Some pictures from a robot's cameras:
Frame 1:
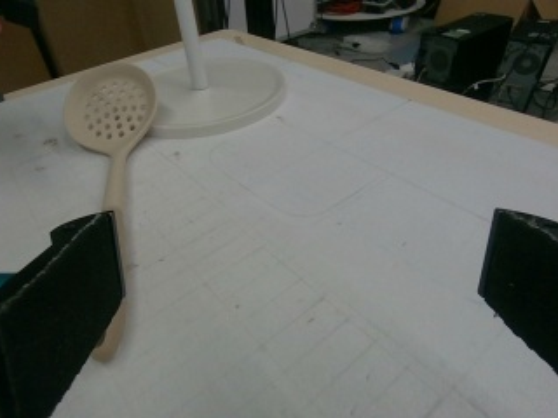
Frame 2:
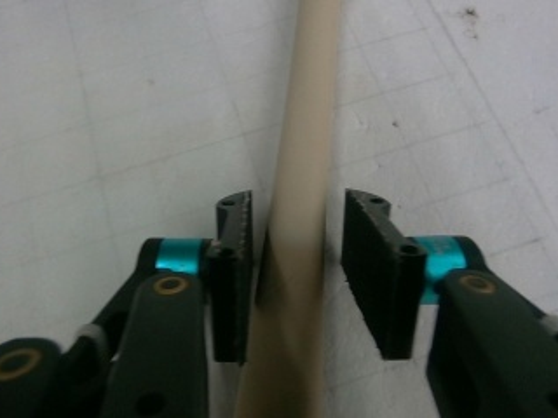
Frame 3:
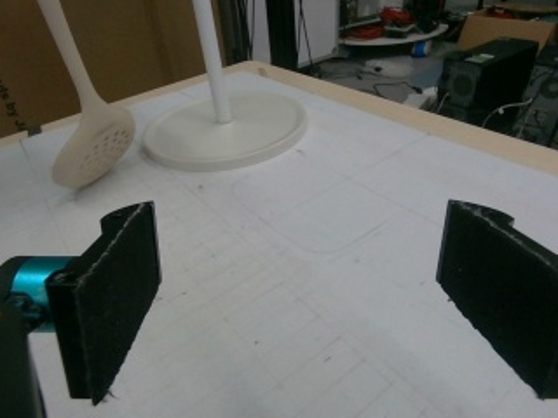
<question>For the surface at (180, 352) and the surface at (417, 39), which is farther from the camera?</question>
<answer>surface at (417, 39)</answer>
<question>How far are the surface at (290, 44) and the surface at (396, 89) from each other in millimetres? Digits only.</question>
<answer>1183</answer>
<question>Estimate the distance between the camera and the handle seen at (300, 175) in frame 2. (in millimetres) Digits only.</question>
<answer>95</answer>
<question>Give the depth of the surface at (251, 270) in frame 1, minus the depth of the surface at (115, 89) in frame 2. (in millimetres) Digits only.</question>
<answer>122</answer>
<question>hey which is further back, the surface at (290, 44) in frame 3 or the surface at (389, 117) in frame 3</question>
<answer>surface at (290, 44) in frame 3</answer>
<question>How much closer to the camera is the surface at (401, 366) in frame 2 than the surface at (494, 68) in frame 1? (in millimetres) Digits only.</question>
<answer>1661</answer>
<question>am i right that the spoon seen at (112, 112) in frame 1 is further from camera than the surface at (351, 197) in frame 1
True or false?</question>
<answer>true</answer>
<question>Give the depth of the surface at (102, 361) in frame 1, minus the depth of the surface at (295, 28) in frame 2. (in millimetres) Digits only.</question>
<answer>70</answer>
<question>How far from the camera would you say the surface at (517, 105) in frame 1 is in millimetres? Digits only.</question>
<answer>1668</answer>
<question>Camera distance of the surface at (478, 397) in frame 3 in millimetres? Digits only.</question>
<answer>199</answer>
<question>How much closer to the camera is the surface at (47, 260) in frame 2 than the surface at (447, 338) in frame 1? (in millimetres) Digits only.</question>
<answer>96</answer>
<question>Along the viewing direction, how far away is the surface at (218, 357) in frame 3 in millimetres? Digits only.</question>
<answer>227</answer>
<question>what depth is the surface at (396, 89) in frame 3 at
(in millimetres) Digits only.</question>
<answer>2398</answer>
